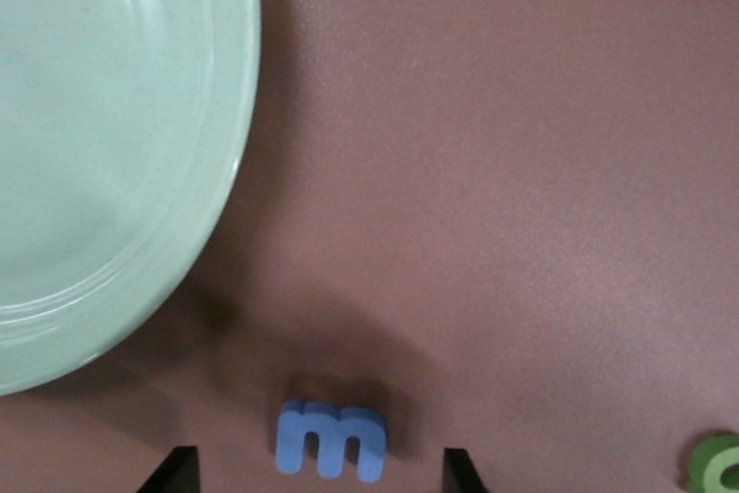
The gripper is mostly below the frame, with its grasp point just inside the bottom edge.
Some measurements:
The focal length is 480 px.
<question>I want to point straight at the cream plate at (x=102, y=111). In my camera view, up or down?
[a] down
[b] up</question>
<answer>b</answer>
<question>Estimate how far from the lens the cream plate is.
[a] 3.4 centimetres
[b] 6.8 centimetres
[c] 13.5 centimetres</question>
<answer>c</answer>
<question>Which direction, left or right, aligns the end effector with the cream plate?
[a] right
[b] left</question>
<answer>b</answer>
